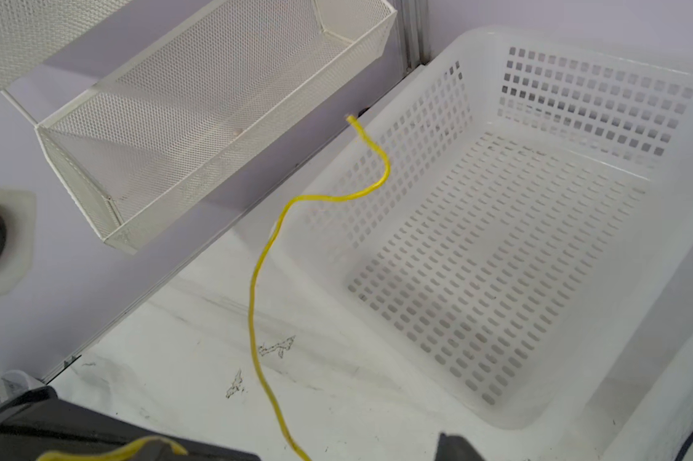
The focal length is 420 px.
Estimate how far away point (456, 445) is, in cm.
8.6
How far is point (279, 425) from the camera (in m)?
0.393
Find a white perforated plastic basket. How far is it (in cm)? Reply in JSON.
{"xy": [568, 153], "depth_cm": 44.8}
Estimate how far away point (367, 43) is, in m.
0.388
